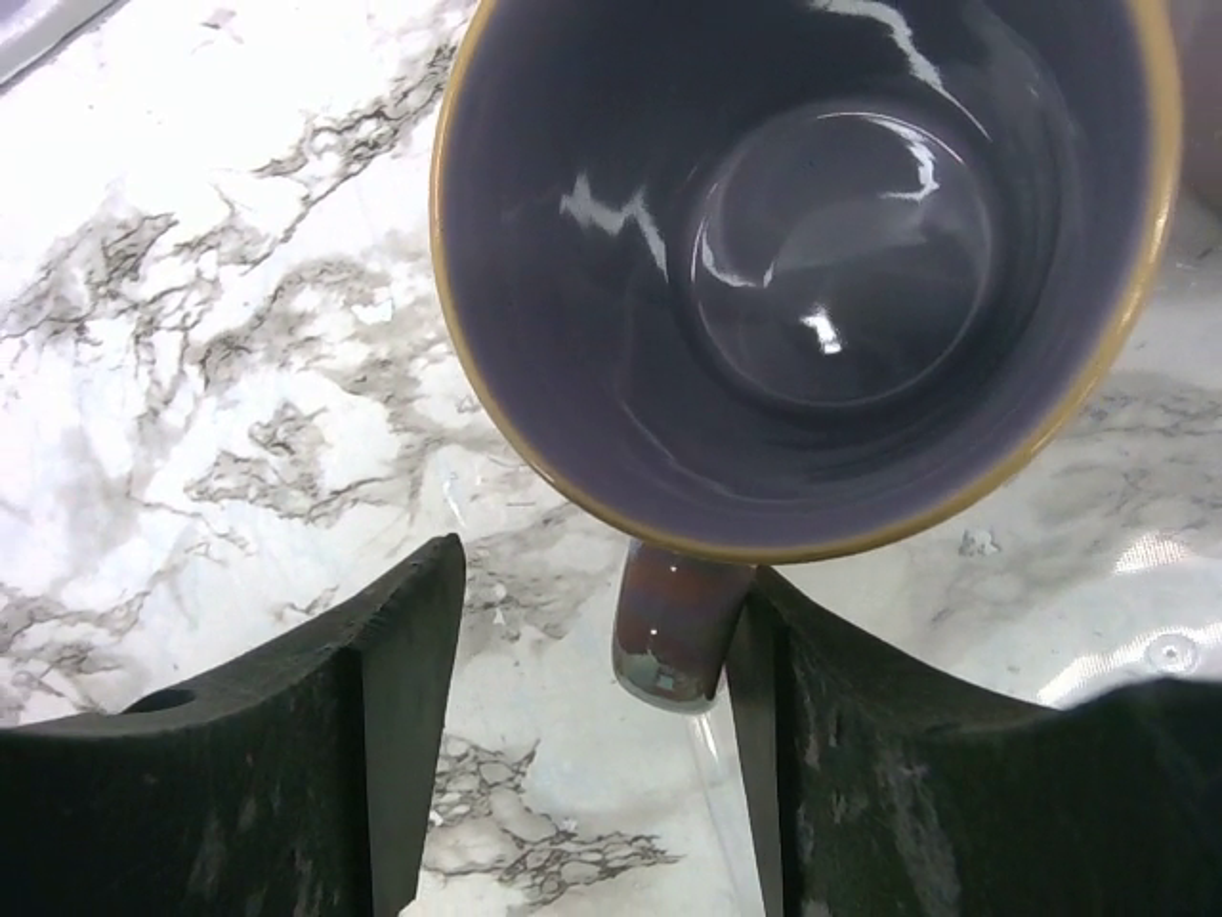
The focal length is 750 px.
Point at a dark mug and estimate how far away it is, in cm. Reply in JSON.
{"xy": [791, 266], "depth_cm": 17.7}
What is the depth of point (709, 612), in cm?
11.8
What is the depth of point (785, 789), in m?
0.091
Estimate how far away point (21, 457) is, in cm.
31.3
